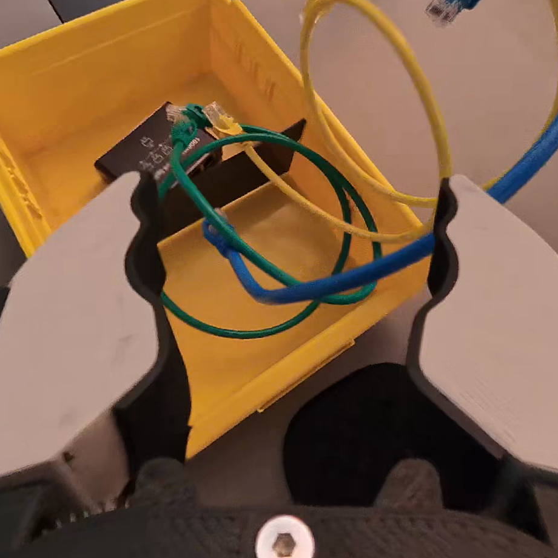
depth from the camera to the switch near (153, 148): 39 centimeters
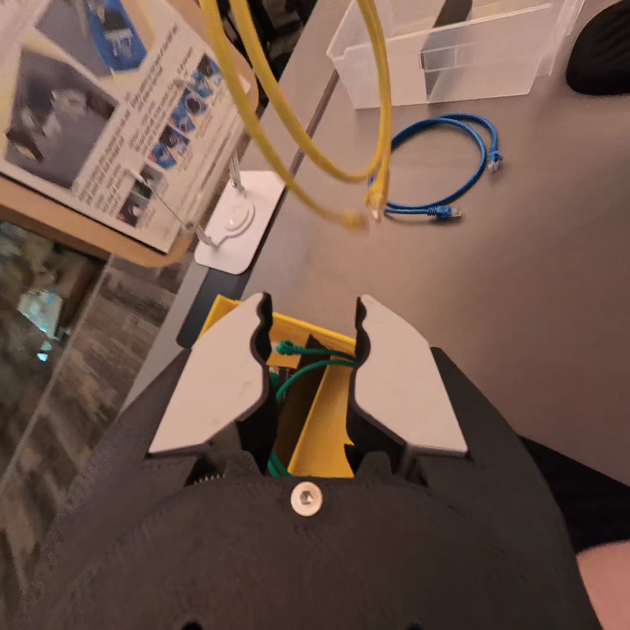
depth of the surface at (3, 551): 187 centimeters
